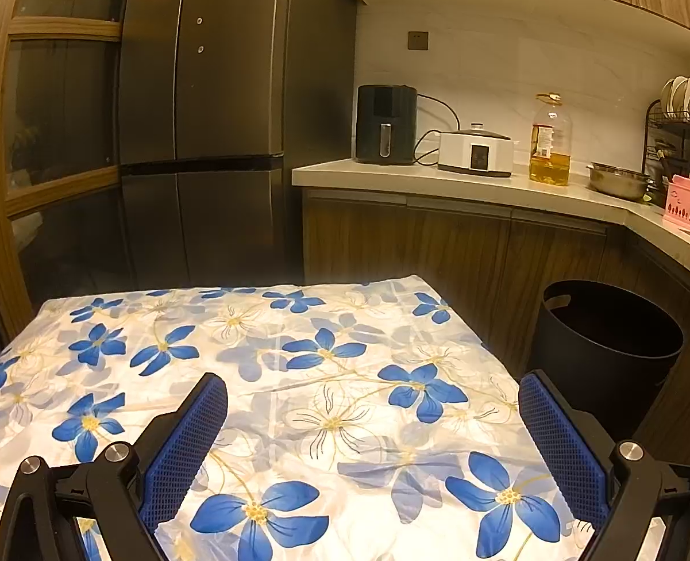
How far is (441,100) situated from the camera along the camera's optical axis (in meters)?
1.299

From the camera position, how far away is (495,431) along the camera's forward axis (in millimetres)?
306

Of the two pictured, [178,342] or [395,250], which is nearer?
[178,342]

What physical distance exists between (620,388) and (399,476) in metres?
0.272

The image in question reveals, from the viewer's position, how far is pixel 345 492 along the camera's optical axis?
25.2 centimetres

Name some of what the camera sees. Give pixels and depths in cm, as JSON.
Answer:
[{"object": "flowered tablecloth", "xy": [283, 364], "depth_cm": 40.2}]

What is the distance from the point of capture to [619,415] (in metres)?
0.312

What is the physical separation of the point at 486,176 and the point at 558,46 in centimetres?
75.7

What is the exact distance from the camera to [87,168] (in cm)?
108.9

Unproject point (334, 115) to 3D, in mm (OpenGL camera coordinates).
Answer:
(-49, 622, -1245)

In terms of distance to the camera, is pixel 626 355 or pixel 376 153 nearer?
pixel 626 355

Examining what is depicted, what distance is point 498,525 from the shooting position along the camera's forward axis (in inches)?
8.34

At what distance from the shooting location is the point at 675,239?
482 millimetres

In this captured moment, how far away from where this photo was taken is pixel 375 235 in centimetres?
103.3

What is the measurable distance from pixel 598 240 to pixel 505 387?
71.8 centimetres

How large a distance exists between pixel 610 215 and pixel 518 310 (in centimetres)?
40.0

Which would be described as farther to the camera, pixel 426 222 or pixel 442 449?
pixel 426 222

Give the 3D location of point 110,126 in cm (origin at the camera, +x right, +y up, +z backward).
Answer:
(-97.0, 61.7, -111.4)
